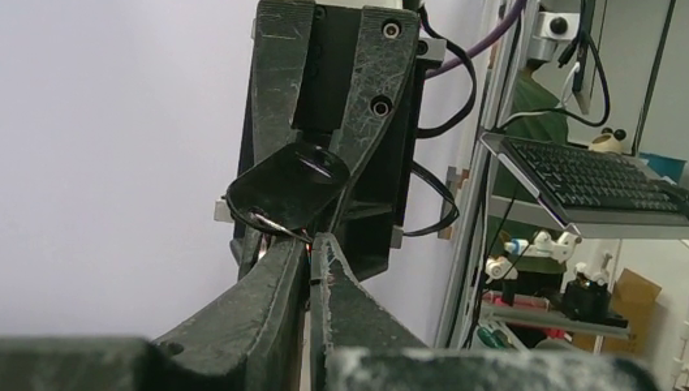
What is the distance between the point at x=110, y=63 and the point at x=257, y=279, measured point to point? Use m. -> 0.780 m.
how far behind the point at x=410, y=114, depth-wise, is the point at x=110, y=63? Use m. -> 0.550 m.
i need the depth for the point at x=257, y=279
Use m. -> 0.106 m.
